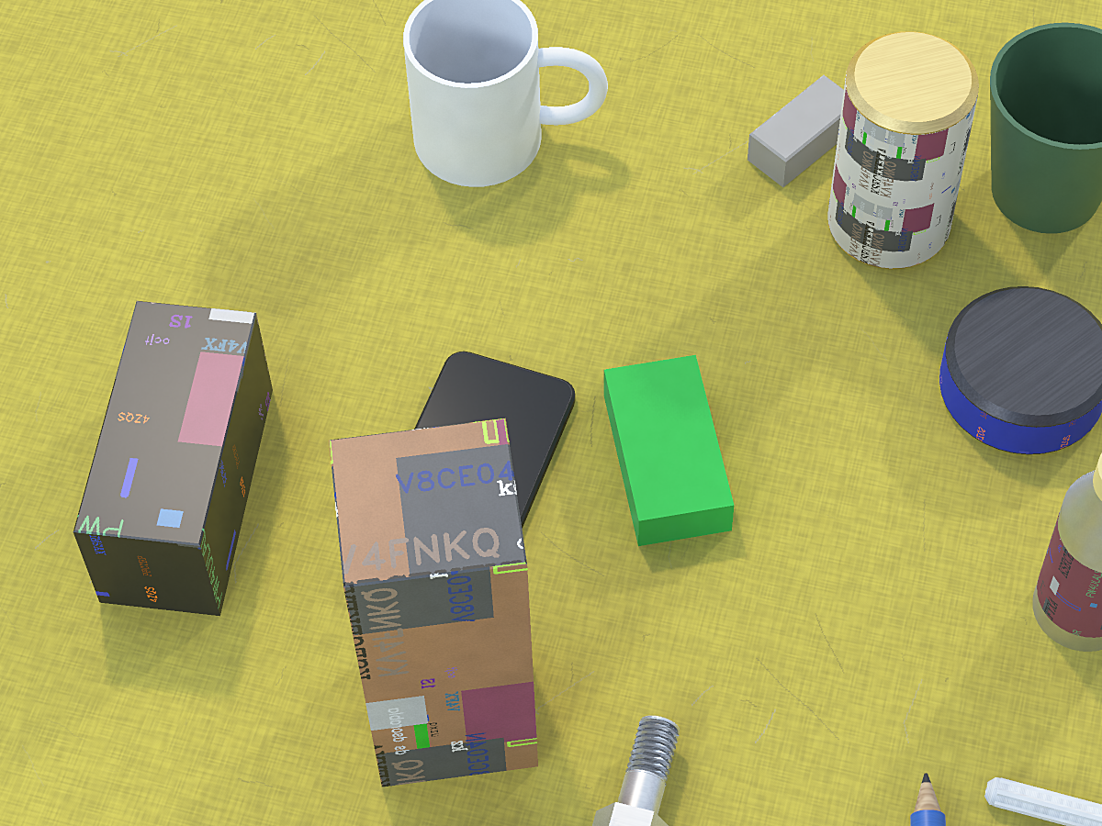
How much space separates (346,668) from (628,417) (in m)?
0.19

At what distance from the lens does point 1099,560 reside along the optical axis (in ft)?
3.58

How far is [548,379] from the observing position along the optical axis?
1245mm

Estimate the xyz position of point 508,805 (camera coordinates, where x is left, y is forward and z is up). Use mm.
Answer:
(20, 1128, -183)

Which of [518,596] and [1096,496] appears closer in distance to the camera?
[518,596]

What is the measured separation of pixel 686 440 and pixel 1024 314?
18.6 cm

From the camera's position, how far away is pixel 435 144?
4.272 feet

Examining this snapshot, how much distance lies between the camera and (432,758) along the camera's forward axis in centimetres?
111.4

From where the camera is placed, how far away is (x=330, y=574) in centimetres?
119.5

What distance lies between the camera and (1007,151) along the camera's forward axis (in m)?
1.25

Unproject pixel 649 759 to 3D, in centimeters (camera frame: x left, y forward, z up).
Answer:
(-4.5, 111.4, -16.0)

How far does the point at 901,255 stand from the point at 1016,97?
0.353 ft

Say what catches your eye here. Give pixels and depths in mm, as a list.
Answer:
- box (438, 598): 985 mm

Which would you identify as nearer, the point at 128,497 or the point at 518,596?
the point at 518,596

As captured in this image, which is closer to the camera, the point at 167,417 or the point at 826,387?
the point at 167,417

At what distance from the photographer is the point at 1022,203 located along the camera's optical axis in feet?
4.20

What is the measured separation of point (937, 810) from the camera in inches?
43.56

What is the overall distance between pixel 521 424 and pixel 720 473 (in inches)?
4.26
